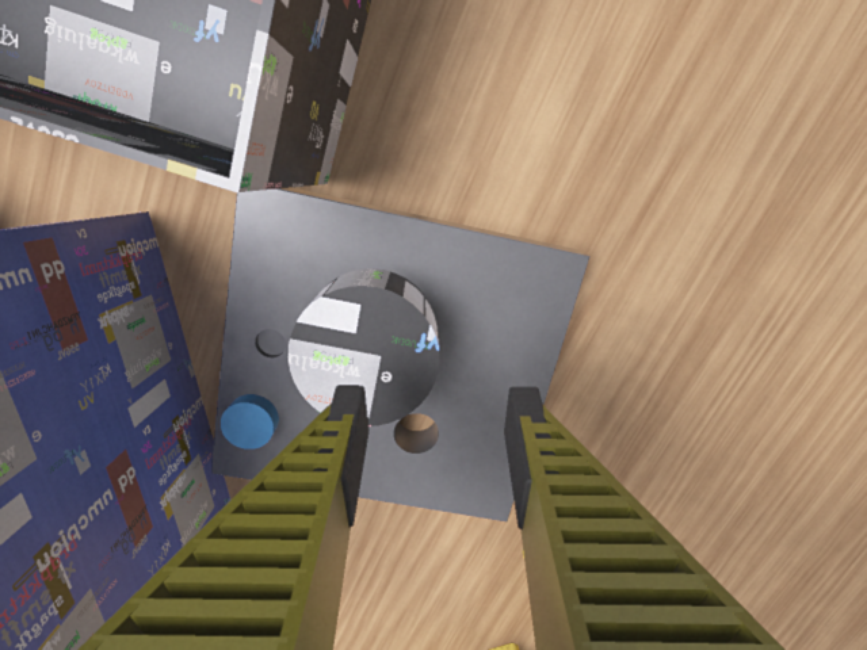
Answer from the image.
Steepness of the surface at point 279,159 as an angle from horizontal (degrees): 90°
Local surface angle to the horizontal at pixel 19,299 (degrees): 90°
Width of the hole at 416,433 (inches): 0.8 inches
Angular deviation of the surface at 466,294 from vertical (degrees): 90°
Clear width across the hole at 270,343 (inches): 0.5 inches
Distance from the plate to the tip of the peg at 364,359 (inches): 1.3 inches
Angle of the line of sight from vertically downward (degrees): 17°
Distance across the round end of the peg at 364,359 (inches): 2.1 inches
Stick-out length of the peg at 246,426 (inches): 0.3 inches
